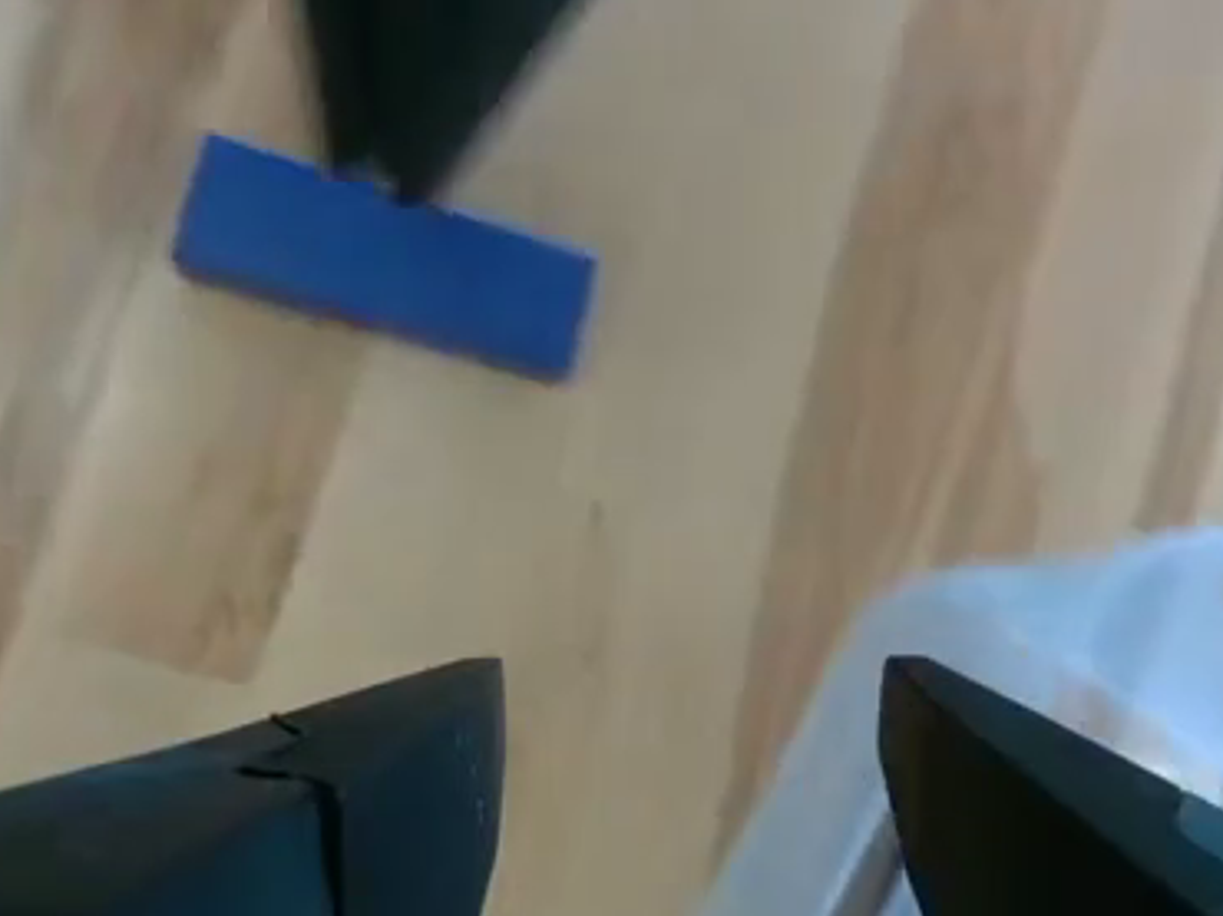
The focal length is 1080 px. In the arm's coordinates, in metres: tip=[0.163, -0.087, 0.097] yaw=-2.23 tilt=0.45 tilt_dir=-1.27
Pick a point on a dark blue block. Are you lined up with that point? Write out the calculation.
Dark blue block: at (388, 249)
Where the gripper would land: (503, 626)
Error right in the picture ≈ -0.023 m
Error up in the picture ≈ 0.072 m
Picture right, in the arm's axes = (cos(yaw), sin(yaw)) = (cos(-2.23), sin(-2.23)) = (-0.612, -0.790)
Picture up, in the arm's axes = (-sin(yaw), cos(yaw)) = (0.790, -0.612)
Move = error right × picture right + error up × picture up = -0.023 × (-0.612, -0.790) + 0.072 × (0.790, -0.612) = (0.071, -0.026) m
Target = tip + move = (0.163, -0.087) + (0.071, -0.026) = (0.234, -0.113) m
Distance to move = √(0.071² + (-0.026)²) = 0.076 m
Lined up (within 0.02 m)? 0.076 ≥ 0.02, so no
